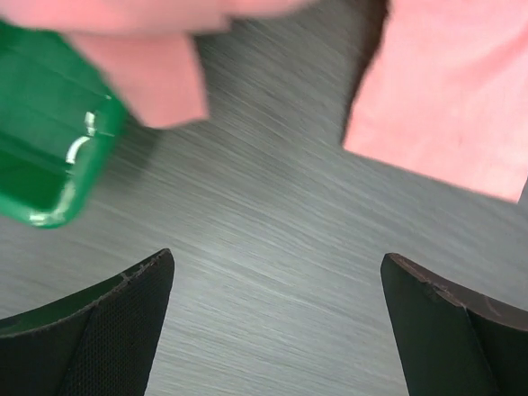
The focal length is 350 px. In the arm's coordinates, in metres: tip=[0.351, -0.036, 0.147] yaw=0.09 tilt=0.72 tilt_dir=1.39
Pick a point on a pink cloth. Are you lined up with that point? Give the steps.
Pink cloth: at (459, 100)
Going straight down, the gripper lands at: (243, 209)
Gap right in the image ≈ 0.182 m
Gap up in the image ≈ 0.088 m
Image right, in the arm's axes = (cos(yaw), sin(yaw)) = (cos(0.09), sin(0.09)) = (0.996, 0.090)
Image up, in the arm's axes = (-sin(yaw), cos(yaw)) = (-0.090, 0.996)
Move = gap right × image right + gap up × image up = 0.182 × (0.996, 0.090) + 0.088 × (-0.090, 0.996) = (0.173, 0.104) m
Goal = tip + move = (0.351, -0.036) + (0.173, 0.104) = (0.524, 0.068) m
Length of the move = √(0.173² + 0.104²) = 0.202 m
Lined up (within 0.02 m)? 0.202 ≥ 0.02, so no
